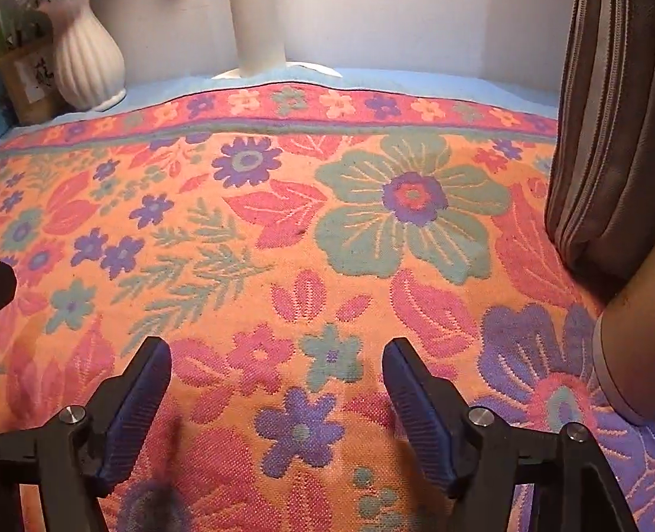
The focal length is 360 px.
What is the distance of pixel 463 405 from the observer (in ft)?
0.275

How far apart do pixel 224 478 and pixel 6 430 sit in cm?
11.2

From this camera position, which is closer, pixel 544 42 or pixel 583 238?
pixel 583 238

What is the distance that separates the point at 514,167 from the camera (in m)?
0.226

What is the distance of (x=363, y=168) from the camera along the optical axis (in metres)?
0.228

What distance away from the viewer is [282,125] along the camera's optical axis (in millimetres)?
254

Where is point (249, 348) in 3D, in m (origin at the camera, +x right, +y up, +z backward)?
(-0.032, -0.035, -0.147)

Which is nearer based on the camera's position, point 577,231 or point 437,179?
point 577,231

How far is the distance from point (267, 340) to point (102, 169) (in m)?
0.212

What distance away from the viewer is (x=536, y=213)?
7.73 inches

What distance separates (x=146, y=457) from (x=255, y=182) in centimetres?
17.1

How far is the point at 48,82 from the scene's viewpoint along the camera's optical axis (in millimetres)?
341

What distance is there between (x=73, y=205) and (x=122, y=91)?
0.249 metres

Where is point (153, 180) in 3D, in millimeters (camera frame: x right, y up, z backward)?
(-121, 60, -228)

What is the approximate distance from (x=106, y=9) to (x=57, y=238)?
1.181 feet

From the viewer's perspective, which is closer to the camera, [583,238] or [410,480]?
[410,480]

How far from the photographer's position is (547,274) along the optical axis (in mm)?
166

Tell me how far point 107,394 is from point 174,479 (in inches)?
2.24

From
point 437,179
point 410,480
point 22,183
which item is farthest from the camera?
point 22,183

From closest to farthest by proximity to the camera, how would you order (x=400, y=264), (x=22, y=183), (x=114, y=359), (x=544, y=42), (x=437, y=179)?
(x=114, y=359) < (x=400, y=264) < (x=437, y=179) < (x=22, y=183) < (x=544, y=42)

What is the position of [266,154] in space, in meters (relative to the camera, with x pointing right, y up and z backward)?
(-0.042, 0.078, -0.242)

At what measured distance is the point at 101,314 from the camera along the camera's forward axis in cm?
15.5

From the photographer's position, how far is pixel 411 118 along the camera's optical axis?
26.1 cm
